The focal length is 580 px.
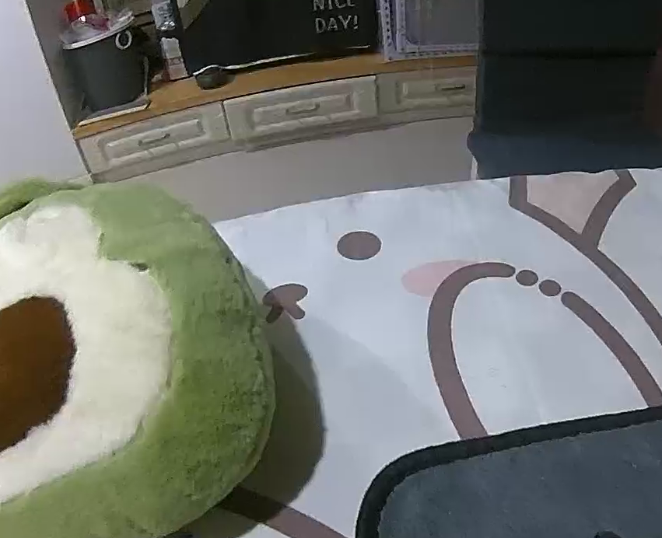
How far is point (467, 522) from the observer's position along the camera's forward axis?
19.0 centimetres

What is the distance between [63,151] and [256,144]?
65.2cm

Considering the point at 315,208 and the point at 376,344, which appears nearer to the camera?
the point at 376,344

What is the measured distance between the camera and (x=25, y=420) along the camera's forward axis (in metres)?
0.166

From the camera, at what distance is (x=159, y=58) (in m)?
1.869

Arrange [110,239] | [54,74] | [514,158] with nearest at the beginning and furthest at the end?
[110,239]
[514,158]
[54,74]

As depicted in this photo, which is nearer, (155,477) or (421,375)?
(155,477)

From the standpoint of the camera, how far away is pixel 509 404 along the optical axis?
23.7 centimetres

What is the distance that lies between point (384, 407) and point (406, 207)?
0.142 meters

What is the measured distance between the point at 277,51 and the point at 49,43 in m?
0.726

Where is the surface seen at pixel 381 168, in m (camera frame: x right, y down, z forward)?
(0.145, -0.305, 1.728)

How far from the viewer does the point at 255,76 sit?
1.797 m

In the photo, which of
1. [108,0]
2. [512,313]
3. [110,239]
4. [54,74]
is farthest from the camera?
[108,0]

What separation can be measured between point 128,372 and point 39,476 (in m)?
0.044

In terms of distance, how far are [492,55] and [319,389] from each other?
0.811 meters

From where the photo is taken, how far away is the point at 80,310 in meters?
0.185

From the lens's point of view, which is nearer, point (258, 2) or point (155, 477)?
point (155, 477)

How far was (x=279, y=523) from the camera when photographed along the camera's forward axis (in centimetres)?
21.0

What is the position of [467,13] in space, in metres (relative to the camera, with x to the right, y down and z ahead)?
(0.390, -0.810, 1.645)

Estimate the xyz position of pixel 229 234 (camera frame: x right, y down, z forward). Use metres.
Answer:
(-0.061, -0.022, 0.347)

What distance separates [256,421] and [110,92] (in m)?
1.838

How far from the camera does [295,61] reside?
1.819 meters

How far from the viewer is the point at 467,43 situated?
172.4cm
